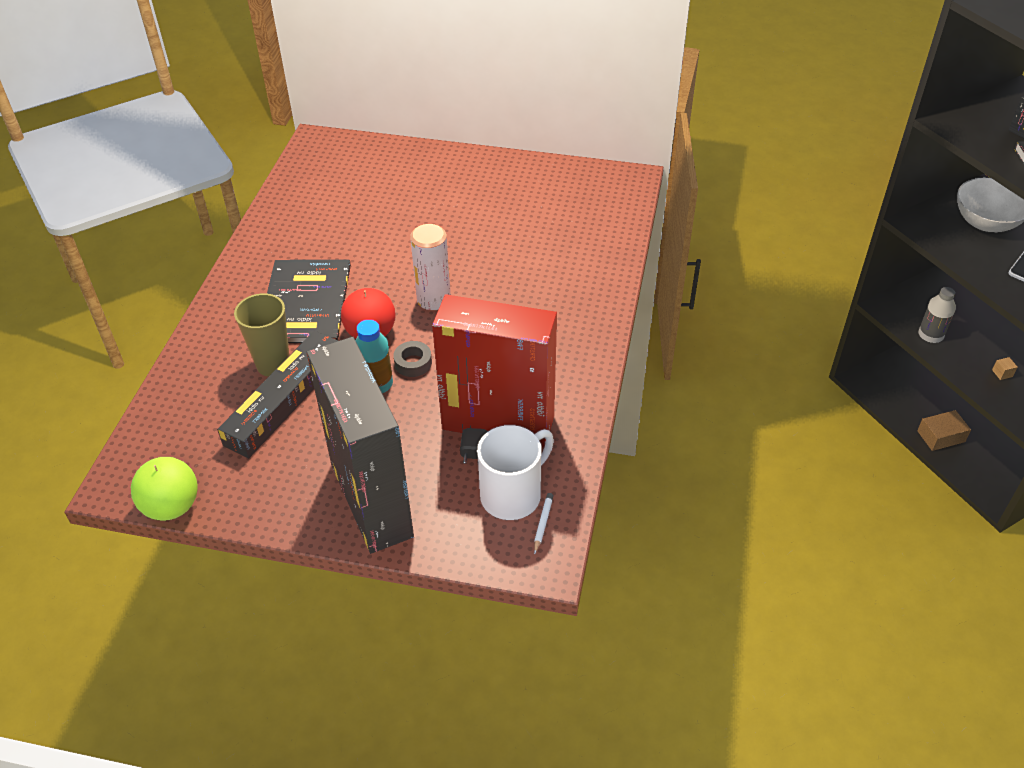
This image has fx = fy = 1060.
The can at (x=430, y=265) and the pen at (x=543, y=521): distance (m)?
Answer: 0.44 meters
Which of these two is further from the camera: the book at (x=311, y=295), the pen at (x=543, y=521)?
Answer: the book
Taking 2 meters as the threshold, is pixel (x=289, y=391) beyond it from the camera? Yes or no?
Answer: no
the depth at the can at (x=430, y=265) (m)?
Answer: 1.57 meters
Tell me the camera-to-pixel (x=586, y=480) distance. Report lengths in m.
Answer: 1.42 meters
